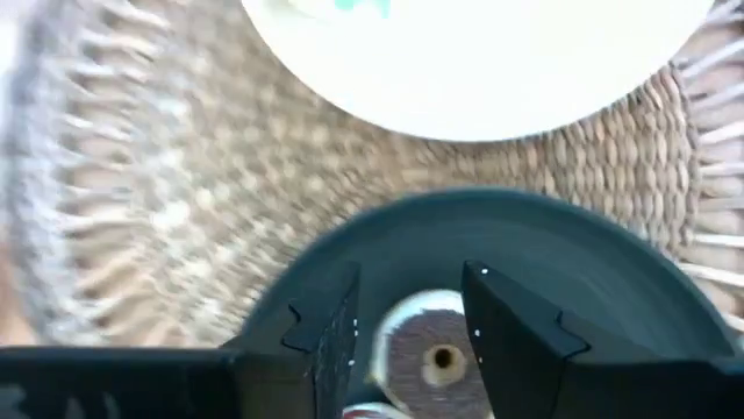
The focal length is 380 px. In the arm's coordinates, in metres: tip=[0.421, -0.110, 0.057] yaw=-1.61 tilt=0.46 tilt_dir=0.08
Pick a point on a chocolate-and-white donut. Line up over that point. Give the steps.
Chocolate-and-white donut: pixel (433, 348)
Spot straight below the gripper: (407, 271)
Gap right in the image ≈ 0.009 m
Gap up in the image ≈ -0.028 m
Image right, in the arm's axes = (cos(yaw), sin(yaw)) = (cos(-1.61), sin(-1.61)) = (-0.039, -0.999)
Image up, in the arm's axes = (-sin(yaw), cos(yaw)) = (0.999, -0.039)
Move = gap right × image right + gap up × image up = 0.009 × (-0.039, -0.999) + (-0.028) × (0.999, -0.039) = (-0.028, -0.008) m
New position = tip + move = (0.421, -0.110) + (-0.028, -0.008) = (0.393, -0.118) m
Distance to move = √((-0.028)² + (-0.008)²) = 0.029 m
Already lined up (within 0.02 m)? 0.029 ≥ 0.02, so no
